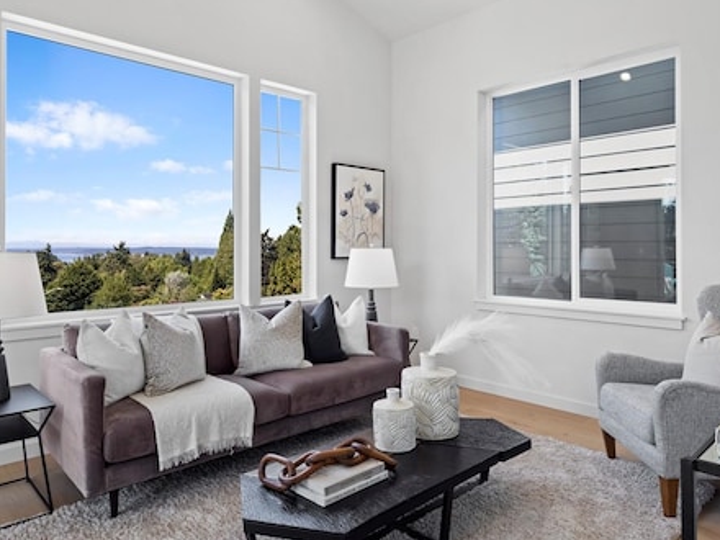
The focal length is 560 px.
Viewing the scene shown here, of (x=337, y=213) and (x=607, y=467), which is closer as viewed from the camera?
(x=607, y=467)

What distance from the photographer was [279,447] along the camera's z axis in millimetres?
3282

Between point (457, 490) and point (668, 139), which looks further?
point (668, 139)

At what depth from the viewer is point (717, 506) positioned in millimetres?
2566

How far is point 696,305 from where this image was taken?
11.4 ft

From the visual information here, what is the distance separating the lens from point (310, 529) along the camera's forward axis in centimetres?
167

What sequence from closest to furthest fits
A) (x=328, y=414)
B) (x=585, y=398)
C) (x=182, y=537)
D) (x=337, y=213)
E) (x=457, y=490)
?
(x=182, y=537) → (x=457, y=490) → (x=328, y=414) → (x=585, y=398) → (x=337, y=213)

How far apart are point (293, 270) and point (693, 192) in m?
2.88

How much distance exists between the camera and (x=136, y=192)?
12.4ft

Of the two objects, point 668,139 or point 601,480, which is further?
point 668,139

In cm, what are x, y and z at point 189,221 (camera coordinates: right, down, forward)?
(-125, -35, 401)

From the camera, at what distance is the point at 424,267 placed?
16.4 feet

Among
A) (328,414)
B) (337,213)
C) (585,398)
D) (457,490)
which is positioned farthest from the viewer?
(337,213)

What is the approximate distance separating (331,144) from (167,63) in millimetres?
1461

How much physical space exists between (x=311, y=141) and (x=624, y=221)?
248 centimetres

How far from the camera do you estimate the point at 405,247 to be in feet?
16.9

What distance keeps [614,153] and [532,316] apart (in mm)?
1303

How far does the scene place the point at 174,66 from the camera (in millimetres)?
3926

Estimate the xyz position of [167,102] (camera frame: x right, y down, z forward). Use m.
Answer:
(-1.37, -1.19, 3.92)

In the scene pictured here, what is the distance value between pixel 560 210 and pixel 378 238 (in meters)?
1.59

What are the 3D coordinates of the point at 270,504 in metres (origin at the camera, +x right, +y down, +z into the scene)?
(-0.30, 0.79, 1.82)

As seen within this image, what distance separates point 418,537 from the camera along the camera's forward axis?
2180 millimetres

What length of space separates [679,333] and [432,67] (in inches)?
114
